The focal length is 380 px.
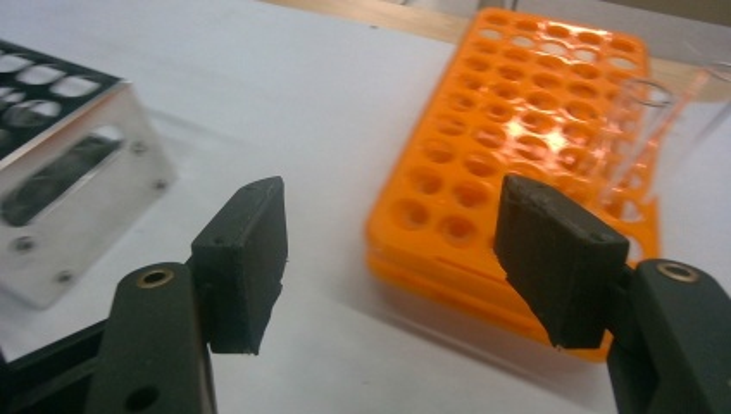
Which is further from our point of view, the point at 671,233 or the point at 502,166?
the point at 671,233

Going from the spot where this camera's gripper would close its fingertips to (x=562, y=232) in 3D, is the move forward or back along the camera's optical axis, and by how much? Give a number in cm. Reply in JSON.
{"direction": "back", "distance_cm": 3.6}

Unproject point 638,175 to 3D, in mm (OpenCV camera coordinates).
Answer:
(136, -16, 185)

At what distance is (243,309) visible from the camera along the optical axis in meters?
0.072

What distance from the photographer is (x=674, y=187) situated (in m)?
0.249

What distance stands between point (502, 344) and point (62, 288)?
225 mm

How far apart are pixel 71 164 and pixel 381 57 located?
25.0 centimetres

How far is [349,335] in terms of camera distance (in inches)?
7.21

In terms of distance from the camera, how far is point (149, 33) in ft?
1.172

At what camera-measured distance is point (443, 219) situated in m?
0.168

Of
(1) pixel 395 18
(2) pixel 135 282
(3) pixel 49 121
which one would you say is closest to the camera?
(2) pixel 135 282

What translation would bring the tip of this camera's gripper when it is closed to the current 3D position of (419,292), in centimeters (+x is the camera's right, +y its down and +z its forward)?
(1.8, 3.5, 7.1)

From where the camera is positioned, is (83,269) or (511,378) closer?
(511,378)

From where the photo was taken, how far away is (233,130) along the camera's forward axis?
27.5 cm

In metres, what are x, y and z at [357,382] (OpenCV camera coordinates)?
(-0.003, 0.080, 0.170)

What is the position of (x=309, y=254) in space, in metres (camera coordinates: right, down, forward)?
(-0.031, 0.027, 0.211)

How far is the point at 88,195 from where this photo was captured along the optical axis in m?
0.190

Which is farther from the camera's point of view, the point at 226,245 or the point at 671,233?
the point at 671,233

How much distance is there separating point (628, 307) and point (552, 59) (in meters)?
0.233

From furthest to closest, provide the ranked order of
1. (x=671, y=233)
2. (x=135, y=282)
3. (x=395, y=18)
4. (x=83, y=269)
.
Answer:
(x=395, y=18)
(x=671, y=233)
(x=83, y=269)
(x=135, y=282)

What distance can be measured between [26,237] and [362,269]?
6.21 inches

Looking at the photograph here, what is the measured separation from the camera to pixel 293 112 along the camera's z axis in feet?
0.946

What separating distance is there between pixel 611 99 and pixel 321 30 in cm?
26.0

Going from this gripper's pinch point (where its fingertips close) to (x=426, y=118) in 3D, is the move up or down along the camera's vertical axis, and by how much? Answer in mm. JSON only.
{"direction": "up", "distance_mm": 56}

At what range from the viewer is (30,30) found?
14.09 inches

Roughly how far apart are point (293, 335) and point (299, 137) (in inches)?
5.67

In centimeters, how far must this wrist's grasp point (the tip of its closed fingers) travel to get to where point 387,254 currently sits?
5.5
